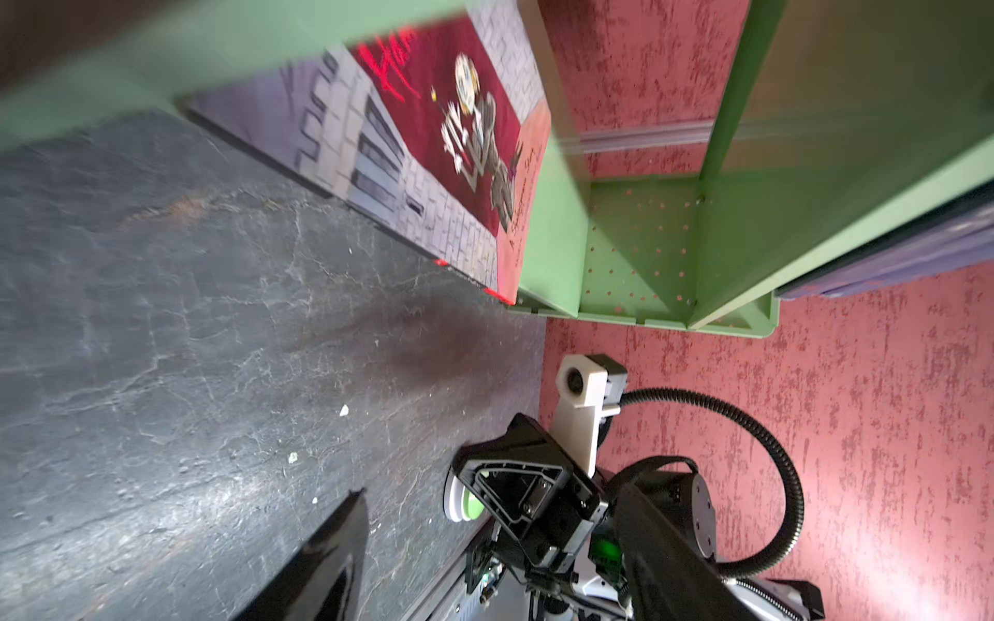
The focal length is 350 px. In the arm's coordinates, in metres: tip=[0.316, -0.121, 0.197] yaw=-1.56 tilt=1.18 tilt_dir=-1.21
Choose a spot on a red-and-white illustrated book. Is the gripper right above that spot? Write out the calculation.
Red-and-white illustrated book: at (447, 135)
Where the gripper would land: (144, 397)
Error right in the image ≈ 0.059 m
Error up in the image ≈ 0.111 m
Image right, in the arm's axes = (cos(yaw), sin(yaw)) = (cos(-1.56), sin(-1.56)) = (0.011, -1.000)
Image up, in the arm's axes = (-sin(yaw), cos(yaw)) = (1.000, 0.011)
Move = error right × image right + error up × image up = 0.059 × (0.011, -1.000) + 0.111 × (1.000, 0.011) = (0.112, -0.058) m
Goal = tip + move = (0.316, -0.121) + (0.112, -0.058) = (0.428, -0.179) m
Length of the move = √(0.112² + (-0.058)²) = 0.126 m
Lined up (within 0.02 m)? 0.126 ≥ 0.02, so no
